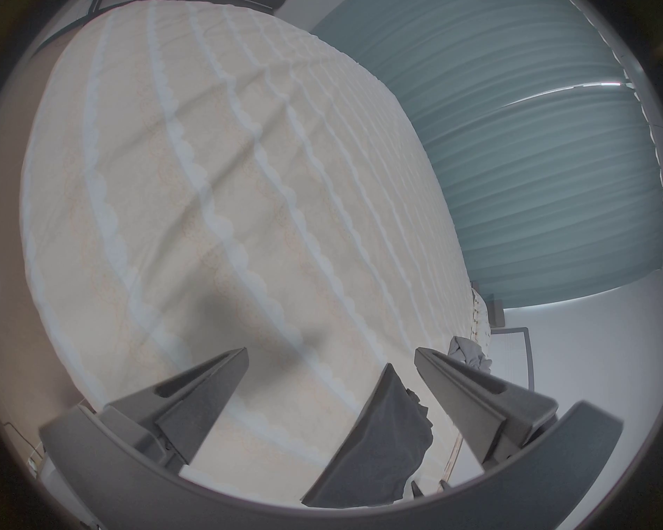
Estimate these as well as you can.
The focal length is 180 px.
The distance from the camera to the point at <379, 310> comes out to 25.6 cm.
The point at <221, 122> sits 13.0 cm from the camera.
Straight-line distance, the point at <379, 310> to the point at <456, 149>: 150.6 cm.
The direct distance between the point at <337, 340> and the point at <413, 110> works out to 167.7 cm.
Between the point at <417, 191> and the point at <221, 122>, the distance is 55.9 cm.
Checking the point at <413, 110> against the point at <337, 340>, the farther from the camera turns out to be the point at <413, 110>.
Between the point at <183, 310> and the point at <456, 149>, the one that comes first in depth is the point at <183, 310>.
